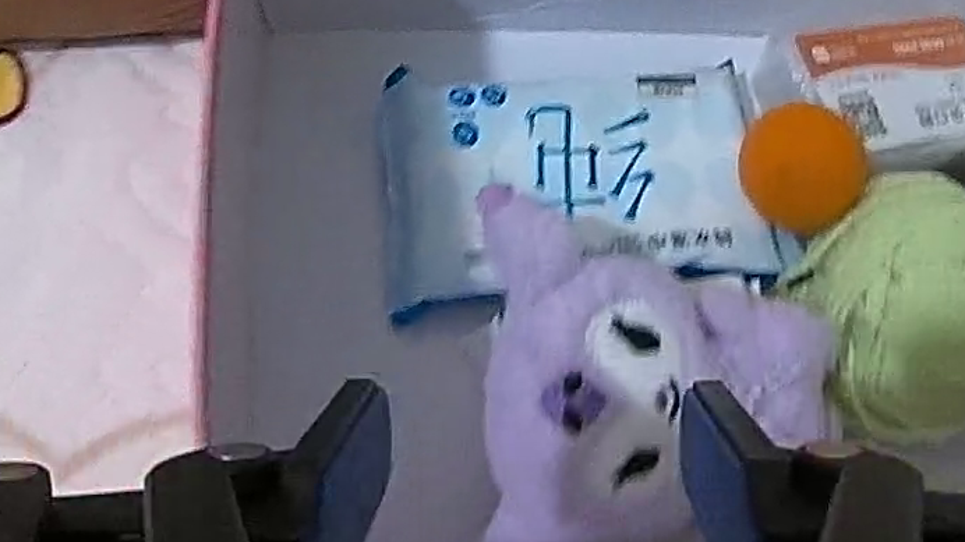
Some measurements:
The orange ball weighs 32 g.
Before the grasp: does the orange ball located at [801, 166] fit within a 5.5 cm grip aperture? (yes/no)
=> Yes.
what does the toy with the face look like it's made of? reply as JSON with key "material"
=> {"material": "soft plush fabric"}
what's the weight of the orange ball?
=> 32 g
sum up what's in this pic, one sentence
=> A gripper is over a white box holding a purple plush toy, a blue-and-white packet, an orange ball, a light green round bundle and an orange-and-white package.
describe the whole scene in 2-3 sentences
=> The camera looks down into a white box with several items gathered toward the middle and right, while much of the left side of the box is empty. A plush toy lies between the two dark gripper jaws, overlapping a soft-looking packet with large printed characters. A pale pink and white surface is visible outside the box on the left.
